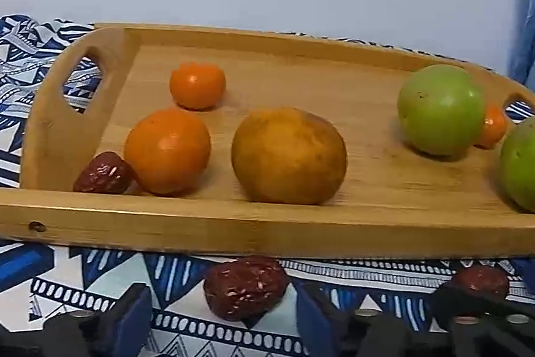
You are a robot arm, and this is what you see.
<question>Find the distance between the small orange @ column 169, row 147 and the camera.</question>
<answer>approximately 196 mm</answer>
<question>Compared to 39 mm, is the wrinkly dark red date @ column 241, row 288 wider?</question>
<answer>no</answer>
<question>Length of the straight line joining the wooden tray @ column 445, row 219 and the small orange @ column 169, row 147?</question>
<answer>approximately 127 mm</answer>
